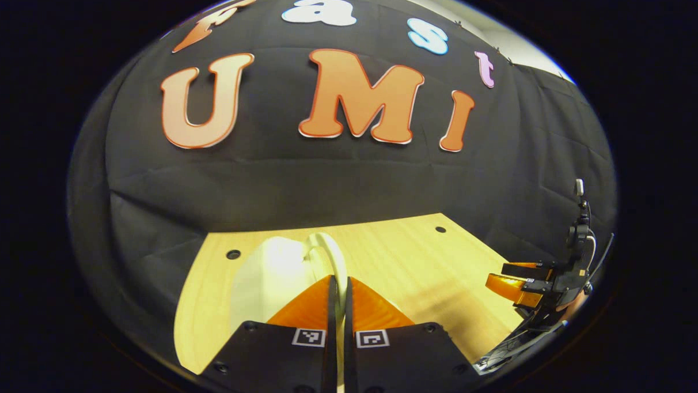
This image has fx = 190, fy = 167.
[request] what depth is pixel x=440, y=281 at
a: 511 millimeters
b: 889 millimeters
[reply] a
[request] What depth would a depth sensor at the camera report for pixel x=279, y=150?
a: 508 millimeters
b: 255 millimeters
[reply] a
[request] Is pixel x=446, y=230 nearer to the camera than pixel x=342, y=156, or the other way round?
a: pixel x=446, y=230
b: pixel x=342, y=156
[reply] b
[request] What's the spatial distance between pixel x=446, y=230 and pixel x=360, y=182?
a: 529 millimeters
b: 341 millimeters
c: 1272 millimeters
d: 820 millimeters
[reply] a
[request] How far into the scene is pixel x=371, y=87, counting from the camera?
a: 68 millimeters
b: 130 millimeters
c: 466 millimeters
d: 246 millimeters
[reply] c
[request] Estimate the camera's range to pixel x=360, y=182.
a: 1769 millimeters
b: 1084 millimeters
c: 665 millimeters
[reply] c
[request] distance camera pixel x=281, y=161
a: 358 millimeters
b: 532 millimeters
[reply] b
